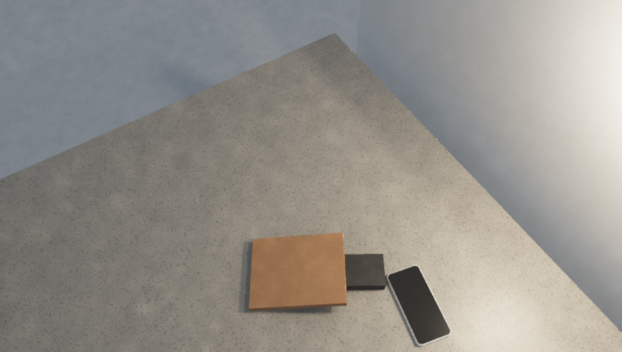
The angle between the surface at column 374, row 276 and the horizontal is 0 deg.
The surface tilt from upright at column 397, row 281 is 90 deg.
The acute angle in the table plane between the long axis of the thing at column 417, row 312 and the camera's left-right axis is 70 deg.
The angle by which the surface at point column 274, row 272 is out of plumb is 81 deg.
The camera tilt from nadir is 33 deg.
